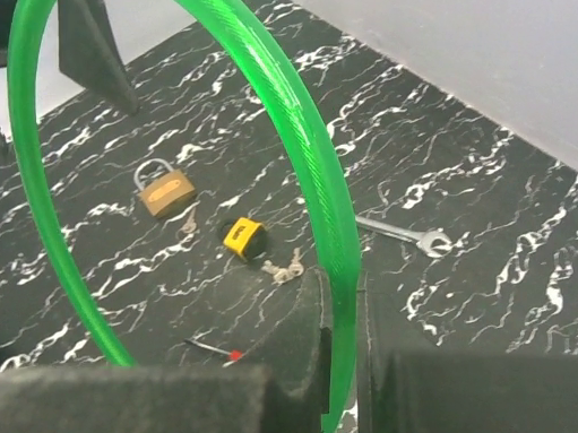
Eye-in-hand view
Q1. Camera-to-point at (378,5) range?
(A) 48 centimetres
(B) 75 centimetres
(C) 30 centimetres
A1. B

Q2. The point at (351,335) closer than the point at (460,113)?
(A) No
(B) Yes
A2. B

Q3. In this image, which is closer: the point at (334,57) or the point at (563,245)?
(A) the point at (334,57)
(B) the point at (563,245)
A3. B

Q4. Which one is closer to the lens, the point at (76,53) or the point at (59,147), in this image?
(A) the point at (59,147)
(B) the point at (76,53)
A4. B

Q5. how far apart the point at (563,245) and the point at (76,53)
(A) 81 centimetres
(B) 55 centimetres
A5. B

